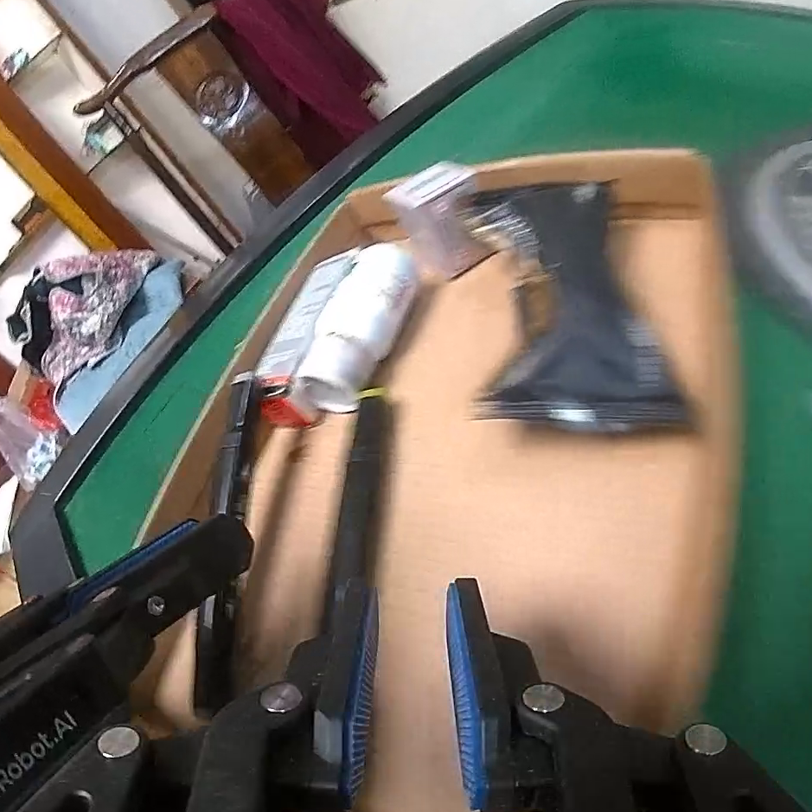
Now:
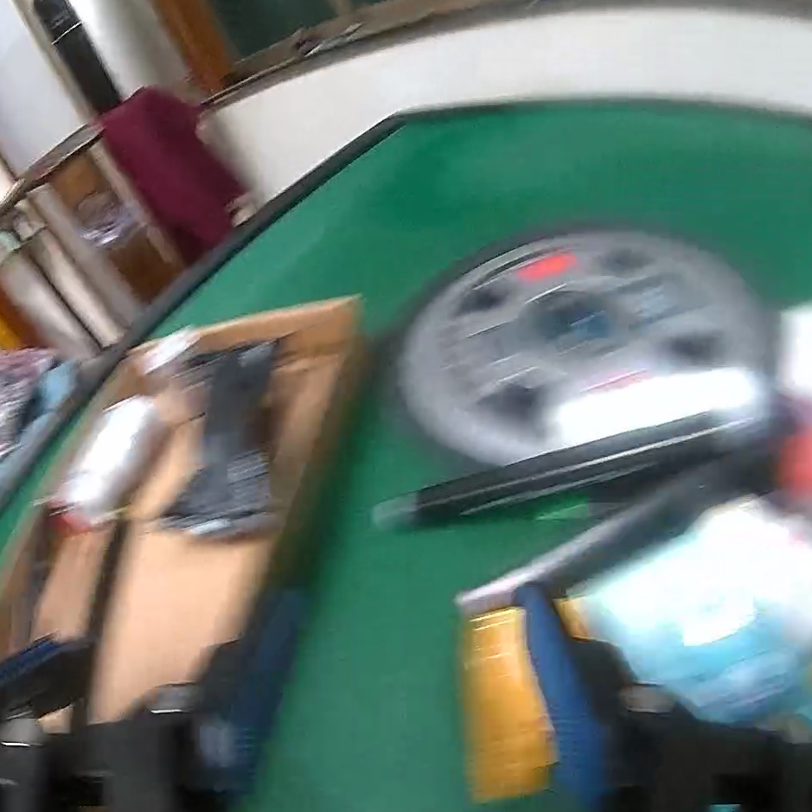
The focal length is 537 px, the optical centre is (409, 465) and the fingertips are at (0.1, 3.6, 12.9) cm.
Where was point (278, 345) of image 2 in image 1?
[600, 191]
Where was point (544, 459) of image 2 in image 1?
out of view
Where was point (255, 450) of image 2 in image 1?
[627, 315]
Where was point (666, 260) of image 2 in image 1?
out of view
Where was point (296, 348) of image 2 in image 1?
[619, 199]
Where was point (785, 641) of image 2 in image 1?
out of view
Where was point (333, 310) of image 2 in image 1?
[669, 158]
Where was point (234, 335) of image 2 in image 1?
[529, 173]
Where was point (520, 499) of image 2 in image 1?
out of view
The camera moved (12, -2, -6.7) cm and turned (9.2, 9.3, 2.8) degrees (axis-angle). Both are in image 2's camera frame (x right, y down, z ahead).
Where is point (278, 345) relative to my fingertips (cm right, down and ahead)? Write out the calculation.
Match in image 1: (600, 191)
Lens distortion: too large to triangulate
Depth by eye ≈ 29.6 cm
Right of the camera ≈ -7.5 cm
Down from the camera ≈ -6.9 cm
From the fingertips = (right, down, depth) − fingertips = (-7.5, -6.9, 29.6) − (0.1, 3.6, 12.9) = (-7.6, -10.5, 16.7) cm
If I closed now, would that point be between the fingertips? no
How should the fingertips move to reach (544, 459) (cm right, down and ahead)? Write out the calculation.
Match in image 1: out of view, so can't triangulate
Depth by eye ≈ 19.0 cm
Right of the camera = (x − centre x) × depth ÷ focal length = (544 − 409) × 19.0 ÷ 537 = 4.8 cm
Down from the camera = (y − centre y) × depth ÷ focal length = (459 − 465) × 19.0 ÷ 537 = -0.2 cm
From the fingertips = (right, down, depth) − fingertips = (4.8, -0.2, 19.0) − (0.1, 3.6, 12.9) = (4.7, -3.8, 6.1) cm
If I closed now, would that point be between the fingertips? no
